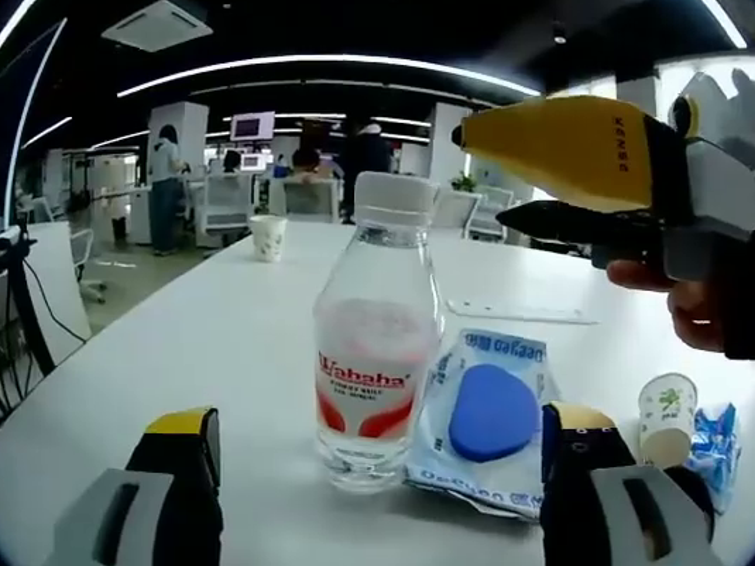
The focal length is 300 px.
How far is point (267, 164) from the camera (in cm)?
307.5
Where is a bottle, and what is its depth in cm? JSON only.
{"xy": [378, 318], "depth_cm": 10.9}
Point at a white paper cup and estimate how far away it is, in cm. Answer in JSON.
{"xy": [268, 229], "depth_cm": 52.5}
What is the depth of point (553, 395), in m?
0.224
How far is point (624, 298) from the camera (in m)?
0.572
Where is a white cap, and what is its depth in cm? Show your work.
Position in the image: (388, 198)
Edges: (354, 196), (433, 202)
Apparent size = sqrt((433 - 354)**2 + (202 - 196)**2) = 79 px
Real size ~ 2.9 cm
Depth = focal length * real size / apparent size = 300 * 2.9 / 79 = 11.0 cm
